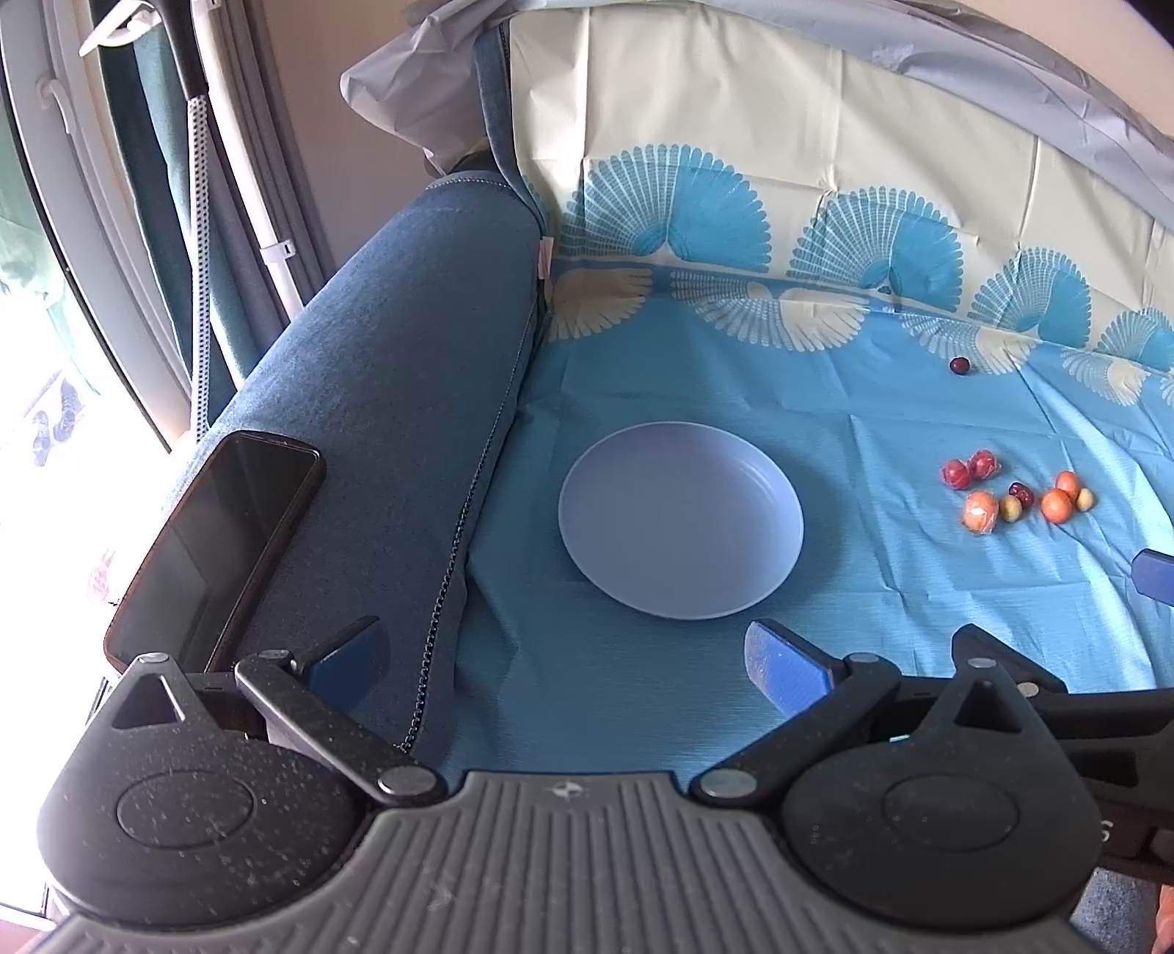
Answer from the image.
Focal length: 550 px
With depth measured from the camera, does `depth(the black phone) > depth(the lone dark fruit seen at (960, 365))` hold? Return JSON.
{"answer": "no"}
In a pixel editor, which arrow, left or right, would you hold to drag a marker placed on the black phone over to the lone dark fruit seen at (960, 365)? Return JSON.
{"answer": "right"}
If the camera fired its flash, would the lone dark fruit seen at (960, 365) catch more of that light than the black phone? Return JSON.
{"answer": "no"}
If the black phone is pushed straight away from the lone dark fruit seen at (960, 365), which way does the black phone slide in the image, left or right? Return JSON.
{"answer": "left"}
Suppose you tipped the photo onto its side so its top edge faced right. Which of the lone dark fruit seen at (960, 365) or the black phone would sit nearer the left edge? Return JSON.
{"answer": "the black phone"}
